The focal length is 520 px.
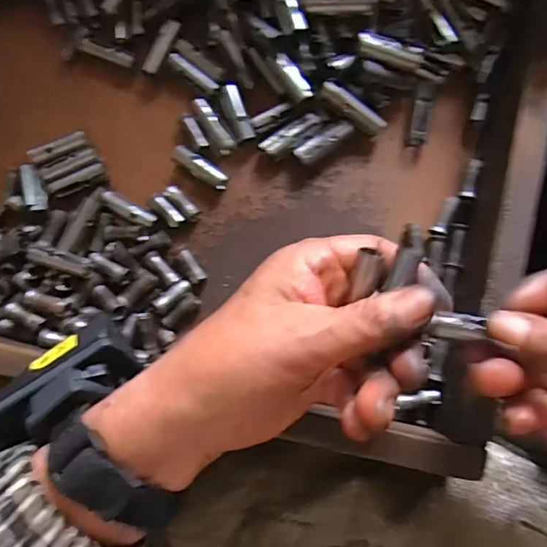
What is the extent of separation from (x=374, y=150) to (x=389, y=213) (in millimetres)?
42

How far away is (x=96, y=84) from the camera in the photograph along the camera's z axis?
35.4 cm

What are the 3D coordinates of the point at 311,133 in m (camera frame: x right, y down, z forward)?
(0.023, -0.086, 0.328)

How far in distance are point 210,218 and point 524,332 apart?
0.200m

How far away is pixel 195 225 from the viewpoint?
33.6cm

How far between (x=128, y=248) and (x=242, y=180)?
84 millimetres

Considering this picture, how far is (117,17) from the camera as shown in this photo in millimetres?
346

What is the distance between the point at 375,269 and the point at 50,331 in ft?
0.631

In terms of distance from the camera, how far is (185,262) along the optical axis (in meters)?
0.322

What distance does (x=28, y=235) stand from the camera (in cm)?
31.8

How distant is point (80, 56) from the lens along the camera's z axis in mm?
350

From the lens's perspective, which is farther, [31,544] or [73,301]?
[73,301]

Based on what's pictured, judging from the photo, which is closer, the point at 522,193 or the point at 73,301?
the point at 522,193

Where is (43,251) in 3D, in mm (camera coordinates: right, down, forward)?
(-134, -13, 307)

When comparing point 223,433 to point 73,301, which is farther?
point 73,301

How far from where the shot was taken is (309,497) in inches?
12.14

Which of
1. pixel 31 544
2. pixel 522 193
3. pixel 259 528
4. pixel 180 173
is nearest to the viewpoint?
pixel 31 544

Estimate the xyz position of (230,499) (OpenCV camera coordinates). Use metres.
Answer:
(-0.027, 0.139, 0.315)

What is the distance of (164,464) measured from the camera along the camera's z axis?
22.2 centimetres

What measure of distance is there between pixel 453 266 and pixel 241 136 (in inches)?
5.99

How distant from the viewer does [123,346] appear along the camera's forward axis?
258mm

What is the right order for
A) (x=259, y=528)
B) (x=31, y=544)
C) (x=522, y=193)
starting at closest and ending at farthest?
(x=31, y=544) → (x=522, y=193) → (x=259, y=528)

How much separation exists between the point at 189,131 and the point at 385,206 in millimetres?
132
